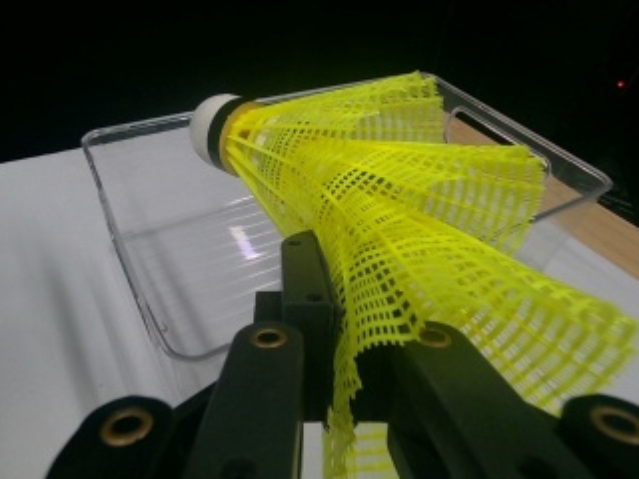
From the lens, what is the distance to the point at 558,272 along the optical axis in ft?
1.019

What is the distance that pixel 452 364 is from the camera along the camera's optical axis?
0.066 metres

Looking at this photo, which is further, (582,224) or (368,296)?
(582,224)

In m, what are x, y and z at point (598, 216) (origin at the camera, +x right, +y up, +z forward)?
(0.244, 0.020, 0.397)

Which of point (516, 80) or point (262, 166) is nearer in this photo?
point (262, 166)

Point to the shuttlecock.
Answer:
(406, 228)

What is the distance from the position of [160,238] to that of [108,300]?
0.182 feet

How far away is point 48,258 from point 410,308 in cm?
25.6

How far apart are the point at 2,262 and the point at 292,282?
0.819 ft

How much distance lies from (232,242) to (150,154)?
0.249 feet

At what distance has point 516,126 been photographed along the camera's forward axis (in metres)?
0.299

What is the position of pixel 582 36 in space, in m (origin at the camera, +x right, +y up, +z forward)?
(0.688, 0.534, 1.186)

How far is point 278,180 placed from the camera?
132 millimetres

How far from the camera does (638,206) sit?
4.703ft

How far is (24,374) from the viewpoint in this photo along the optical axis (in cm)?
20.4

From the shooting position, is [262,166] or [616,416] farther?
[262,166]

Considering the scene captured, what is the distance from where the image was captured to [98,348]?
0.720ft

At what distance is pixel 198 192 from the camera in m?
0.316
